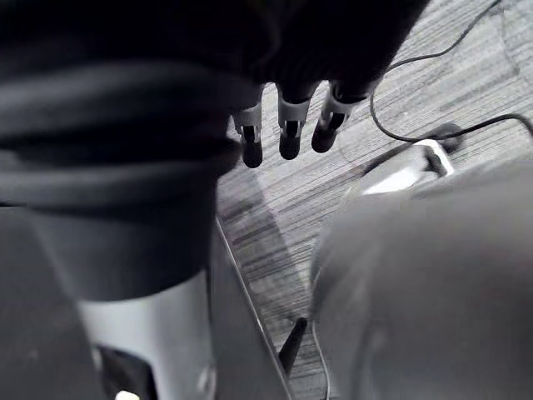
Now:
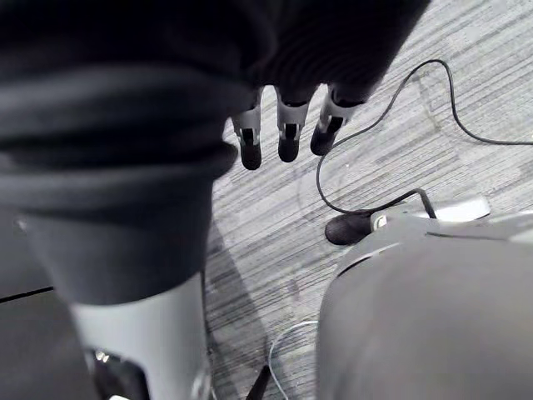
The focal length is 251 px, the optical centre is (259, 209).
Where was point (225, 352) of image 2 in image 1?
[261, 303]
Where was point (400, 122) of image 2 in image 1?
[471, 64]
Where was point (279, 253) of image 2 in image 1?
[322, 208]
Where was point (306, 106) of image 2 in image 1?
on the gripper
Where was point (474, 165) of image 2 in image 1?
out of view
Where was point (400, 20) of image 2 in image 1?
on the gripper
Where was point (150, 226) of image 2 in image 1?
on the gripper
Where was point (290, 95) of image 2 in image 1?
on the gripper
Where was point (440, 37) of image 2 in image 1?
out of view
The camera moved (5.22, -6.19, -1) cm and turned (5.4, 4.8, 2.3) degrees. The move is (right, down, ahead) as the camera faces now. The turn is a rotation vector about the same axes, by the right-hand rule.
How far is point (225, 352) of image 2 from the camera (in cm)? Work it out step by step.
Match in image 1: (261, 303)
Lens distortion: small
With the camera's turn undone = (261, 303) rotated by (-5.4, -4.8, -2.3) degrees = (244, 332)
Disparity in y = 332 - 352 = -20 px
Pixels from centre = 332 - 209 = 123 px
Depth = (focal length * move down - pixels from centre * move ahead) / disparity = (251 * (-6.19) - 123 * (-1)) / (-20) = (-1553.69 - (-123)) / (-20) = -1430.69 / (-20) = 71.5 cm
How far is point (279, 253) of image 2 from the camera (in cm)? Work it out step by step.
Match in image 1: (322, 208)
Lens distortion: small
With the camera's turn undone = (322, 208) rotated by (-5.4, -4.8, -2.3) degrees = (301, 229)
Disparity in y = 229 - 253 = -24 px
Pixels from centre = 229 - 209 = 20 px
Depth = (focal length * move down - pixels from centre * move ahead) / disparity = (251 * (-6.19) - 20 * (-1)) / (-24) = (-1553.69 - (-20)) / (-24) = -1533.69 / (-24) = 63.9 cm
